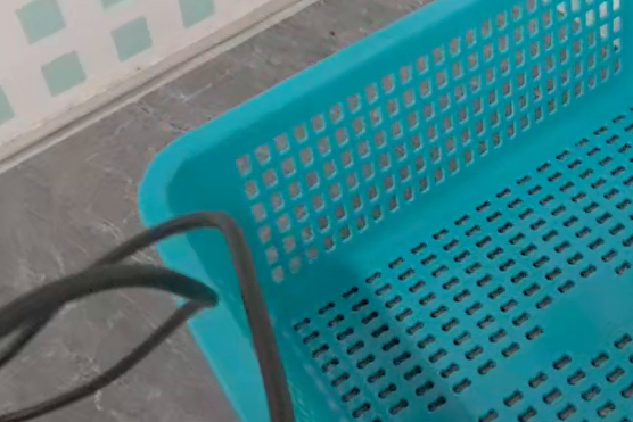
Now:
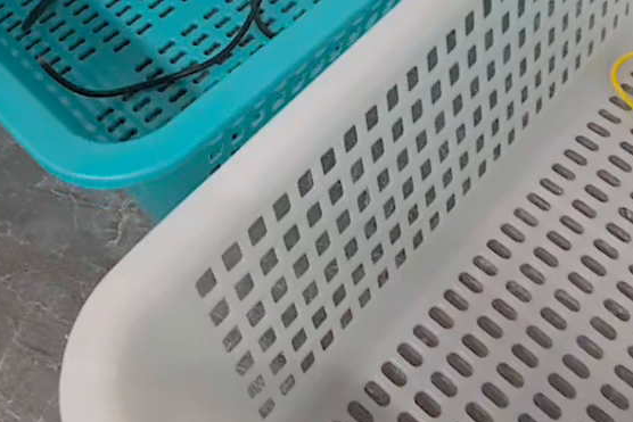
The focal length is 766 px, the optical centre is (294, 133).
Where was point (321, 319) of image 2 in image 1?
out of view
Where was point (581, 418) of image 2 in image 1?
out of view
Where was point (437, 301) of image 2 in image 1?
out of view
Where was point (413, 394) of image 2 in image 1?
out of view
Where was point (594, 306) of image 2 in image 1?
out of view
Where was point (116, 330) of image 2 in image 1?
out of view
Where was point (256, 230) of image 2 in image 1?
out of view
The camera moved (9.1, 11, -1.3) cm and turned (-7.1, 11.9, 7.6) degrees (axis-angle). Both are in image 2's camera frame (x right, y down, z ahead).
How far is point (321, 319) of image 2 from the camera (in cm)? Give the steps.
In image 1: out of view, so can't triangulate
Depth ≈ 26.7 cm
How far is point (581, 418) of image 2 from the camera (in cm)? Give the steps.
In image 1: out of view, so can't triangulate
Depth ≈ 27.1 cm
